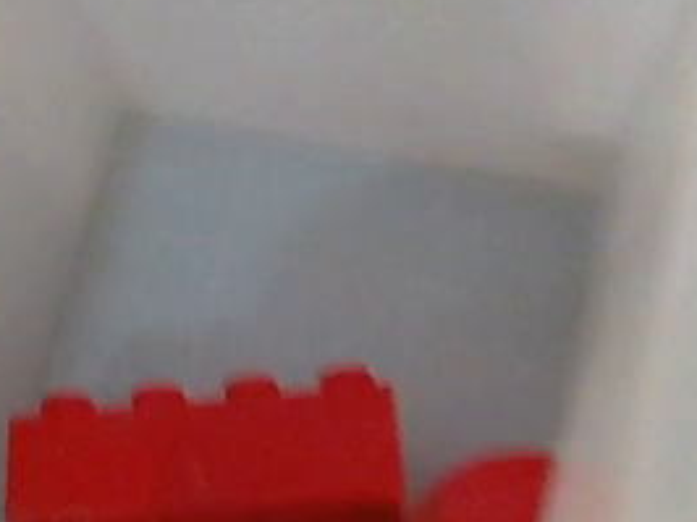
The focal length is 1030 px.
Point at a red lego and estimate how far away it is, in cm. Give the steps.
Pixel: (260, 465)
Edges: (9, 482), (398, 450)
Size in pixels = sqrt((398 - 9)^2 + (482 - 450)^2) = 390 px
Physical size: about 6.3 cm
Distance = focal length * physical size / size in pixels = 1030 * 6.3 / 390 = 16.6 cm
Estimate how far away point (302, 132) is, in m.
0.204
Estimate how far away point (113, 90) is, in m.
0.204
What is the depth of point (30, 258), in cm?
18.6
